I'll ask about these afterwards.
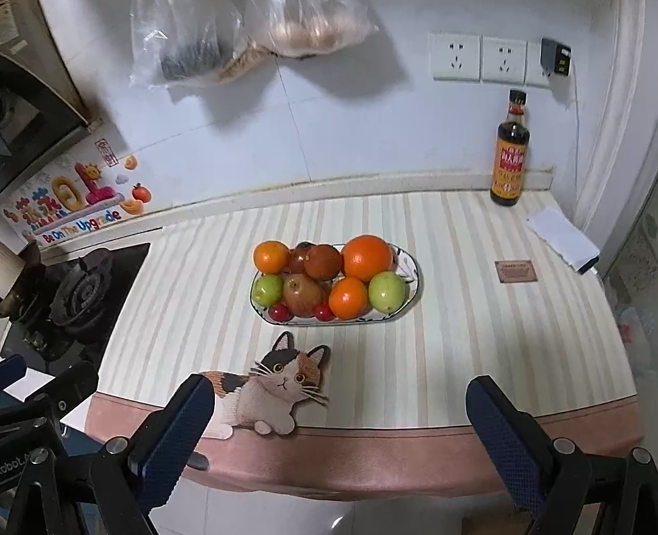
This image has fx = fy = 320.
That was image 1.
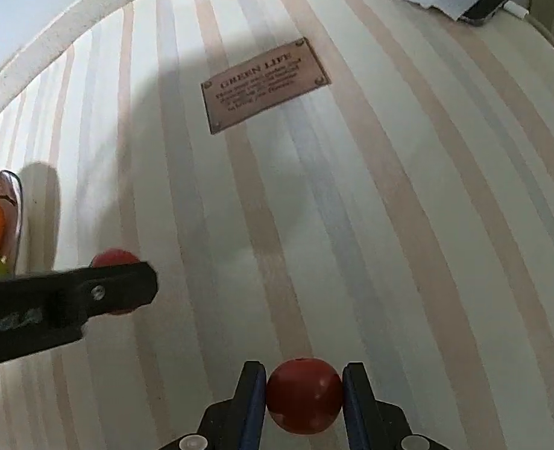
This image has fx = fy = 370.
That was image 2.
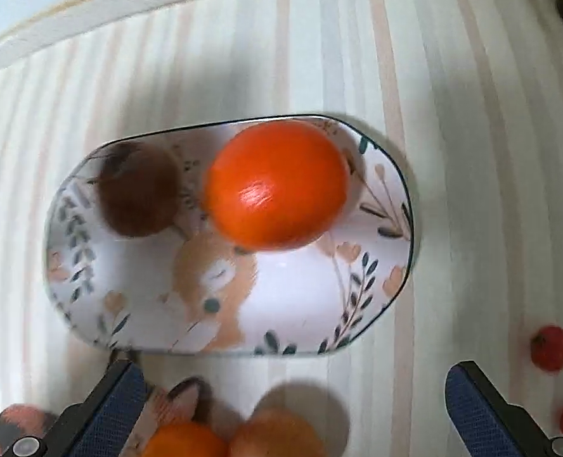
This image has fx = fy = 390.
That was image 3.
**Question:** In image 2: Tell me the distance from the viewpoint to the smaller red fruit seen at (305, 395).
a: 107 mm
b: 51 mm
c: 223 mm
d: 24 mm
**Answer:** a: 107 mm

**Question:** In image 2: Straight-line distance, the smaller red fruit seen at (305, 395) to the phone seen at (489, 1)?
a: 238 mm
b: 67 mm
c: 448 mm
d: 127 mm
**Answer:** a: 238 mm

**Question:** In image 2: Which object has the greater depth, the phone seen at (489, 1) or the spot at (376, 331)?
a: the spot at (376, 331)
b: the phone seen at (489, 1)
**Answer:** b: the phone seen at (489, 1)

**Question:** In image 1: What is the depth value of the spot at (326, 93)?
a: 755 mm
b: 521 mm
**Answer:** b: 521 mm

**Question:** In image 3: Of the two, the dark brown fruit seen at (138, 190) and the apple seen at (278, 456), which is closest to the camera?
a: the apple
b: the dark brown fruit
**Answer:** a: the apple

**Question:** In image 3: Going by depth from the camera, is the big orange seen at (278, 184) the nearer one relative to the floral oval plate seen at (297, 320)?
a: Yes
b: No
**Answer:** a: Yes

